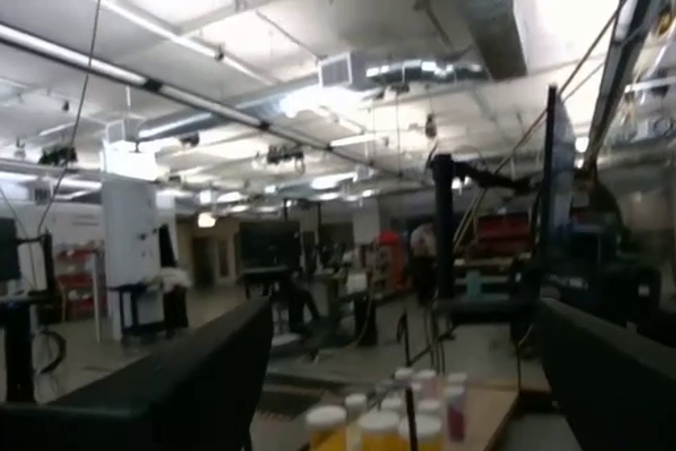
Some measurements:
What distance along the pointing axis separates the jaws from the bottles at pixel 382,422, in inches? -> 10.3 inches.
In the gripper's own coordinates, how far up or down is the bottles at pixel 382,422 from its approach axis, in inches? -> Down 10.9 inches.
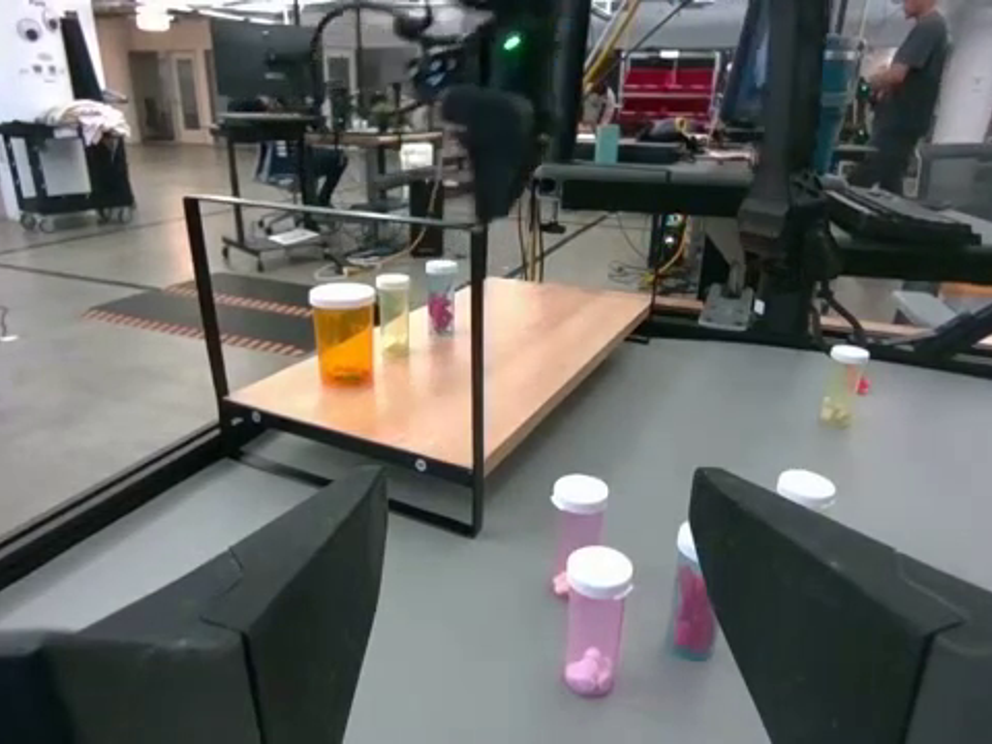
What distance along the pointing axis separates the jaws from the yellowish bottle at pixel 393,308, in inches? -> 16.5 inches.
